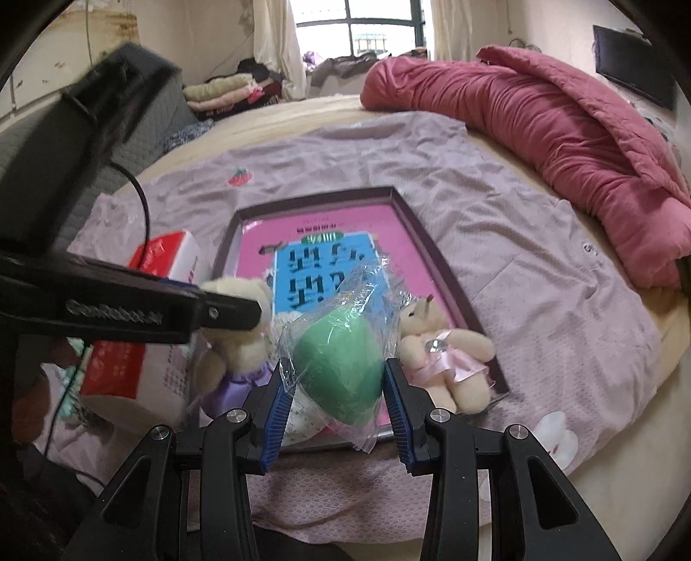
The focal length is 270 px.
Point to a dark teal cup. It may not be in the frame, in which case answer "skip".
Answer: skip
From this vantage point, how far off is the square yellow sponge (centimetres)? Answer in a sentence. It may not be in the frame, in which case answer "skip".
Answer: skip
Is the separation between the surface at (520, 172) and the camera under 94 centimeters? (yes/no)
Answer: Yes
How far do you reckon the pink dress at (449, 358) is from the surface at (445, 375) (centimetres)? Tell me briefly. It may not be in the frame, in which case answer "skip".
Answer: roughly 1.2 centimeters
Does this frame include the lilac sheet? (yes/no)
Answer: Yes
